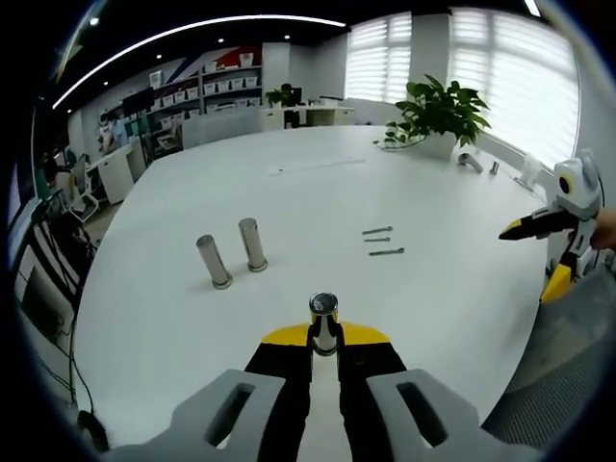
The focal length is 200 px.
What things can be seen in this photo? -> A white table, metal cylinders, small screw-like metal pieces, a potted plant, gripper jaws, shelves and windows with blinds are in view.
Could you figure out which of the point at (225, 317) and the point at (405, 118) is farther away? -> The point at (405, 118)
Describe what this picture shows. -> A gripper with black and yellow fingers holds a shiny metal part over a white table in an office-like room, with a second gripper off to the right.
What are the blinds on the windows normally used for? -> Blocking or softening sunlight
What's the depth of the shelves located at (196, 89) in this frame? -> Approx. 317.5 cm
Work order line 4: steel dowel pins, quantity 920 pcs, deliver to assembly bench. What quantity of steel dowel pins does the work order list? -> 920 pcs
